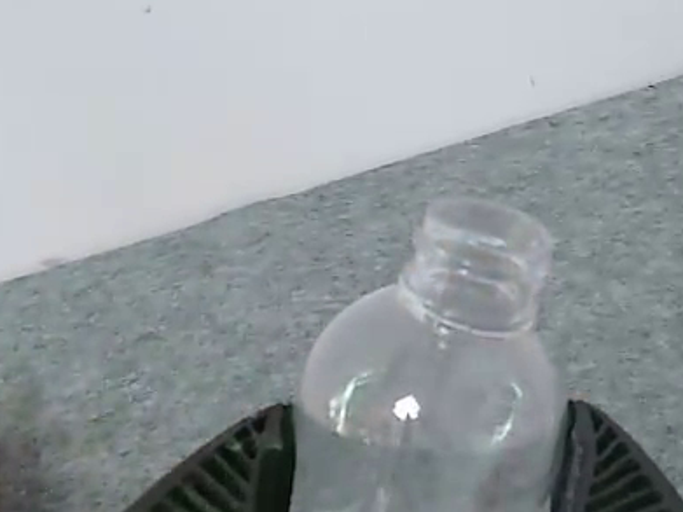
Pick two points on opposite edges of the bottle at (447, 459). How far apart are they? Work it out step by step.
Actual size ≈ 4.3 cm
Edge pixels: (295, 423), (548, 483)
Size in pixels = √((548 − 295)² + (483 − 423)²) = 260 px
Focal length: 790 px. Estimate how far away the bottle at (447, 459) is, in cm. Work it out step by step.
Distance from the camera = focal length × actual size / size in pixels = 790 × 4.3 / 260 = 13.1 cm
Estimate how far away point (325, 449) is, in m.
0.127
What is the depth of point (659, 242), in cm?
42.1
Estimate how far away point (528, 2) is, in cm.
50.1
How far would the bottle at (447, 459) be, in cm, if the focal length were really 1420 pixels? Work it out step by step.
Distance from the camera = focal length × actual size / size in pixels = 1420 × 4.3 / 260 = 23.5 cm
